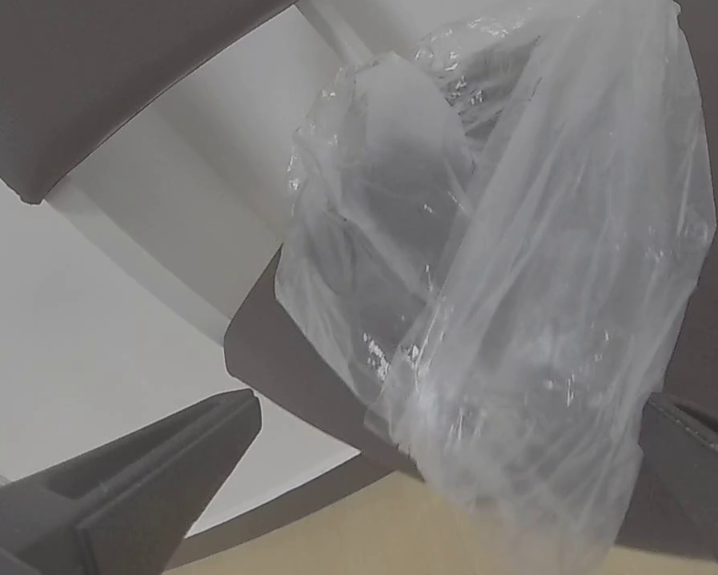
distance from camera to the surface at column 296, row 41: 53 centimetres
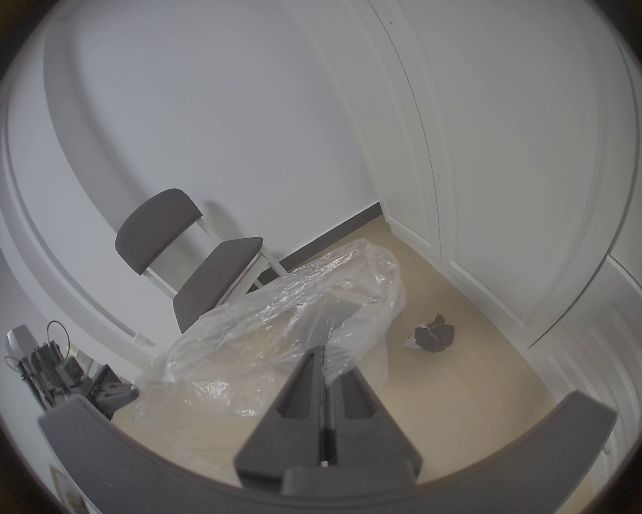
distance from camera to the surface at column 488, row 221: 29 centimetres
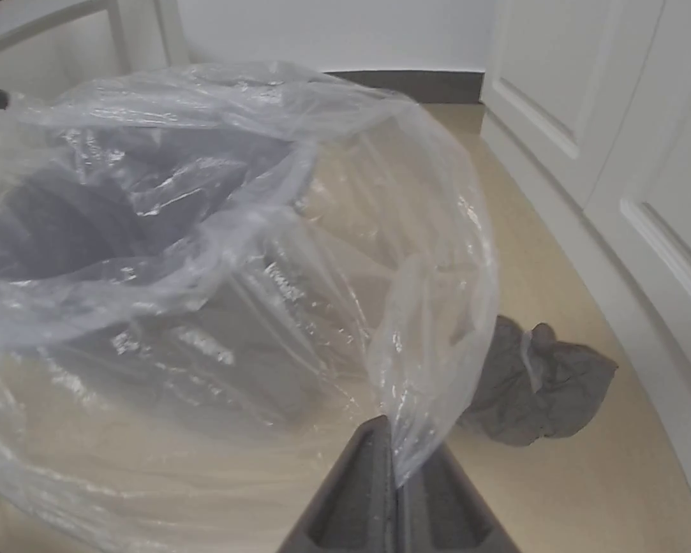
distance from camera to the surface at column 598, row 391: 16 centimetres
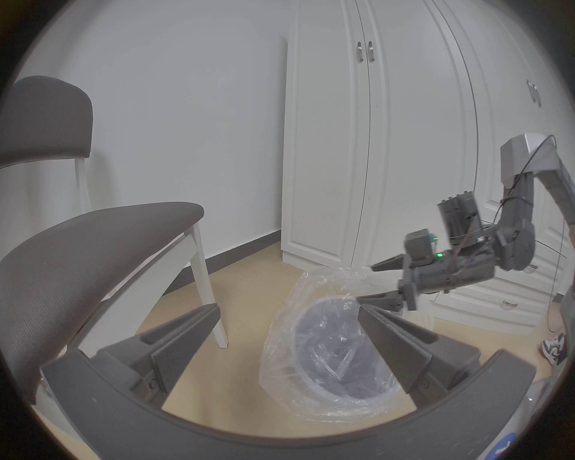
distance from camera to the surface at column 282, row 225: 84 centimetres
